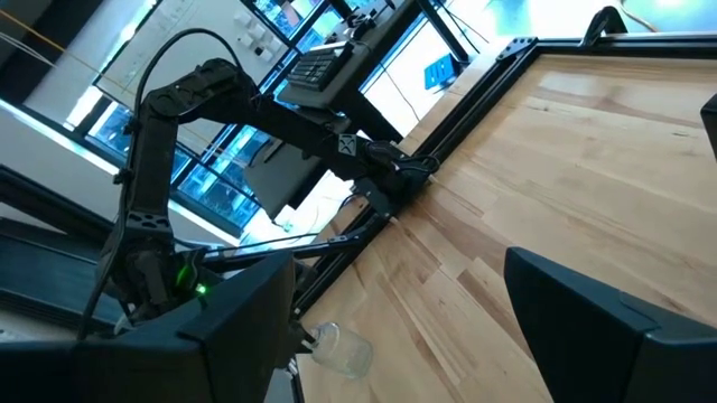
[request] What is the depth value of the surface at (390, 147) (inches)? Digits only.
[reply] 30.2
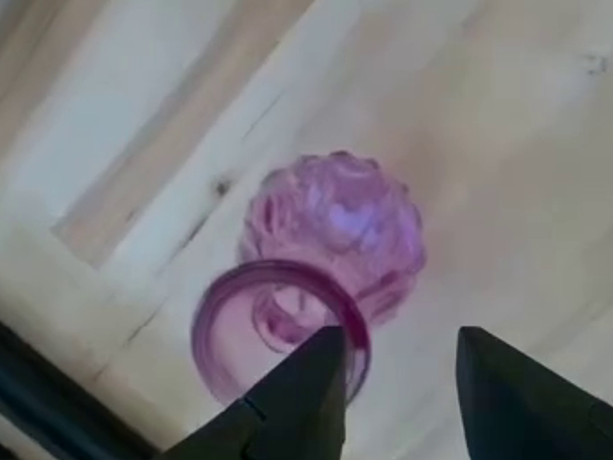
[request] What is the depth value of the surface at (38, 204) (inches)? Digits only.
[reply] 9.7
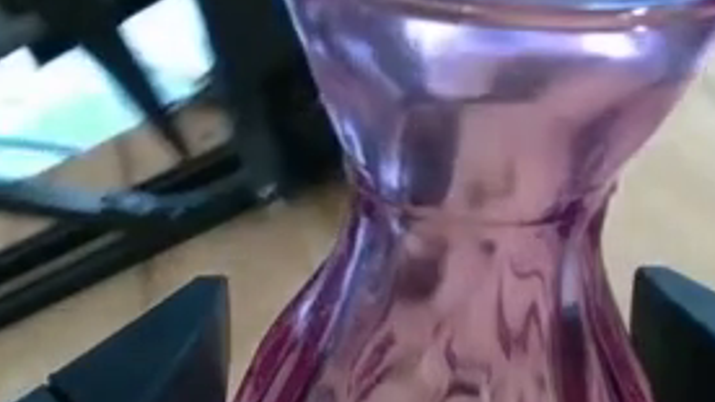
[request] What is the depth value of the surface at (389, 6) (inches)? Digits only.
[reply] 3.0
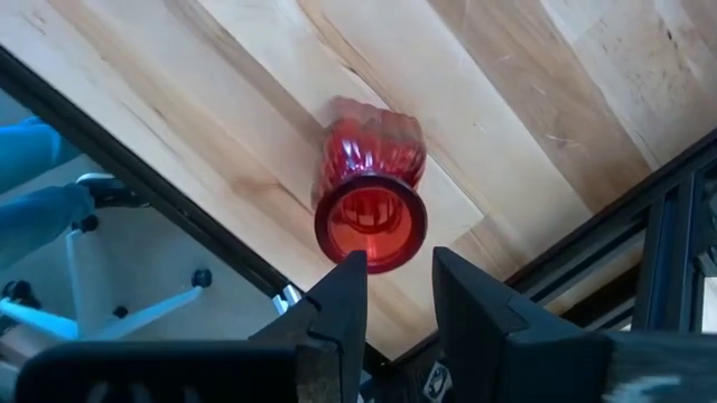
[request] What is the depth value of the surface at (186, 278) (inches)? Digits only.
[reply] 47.0
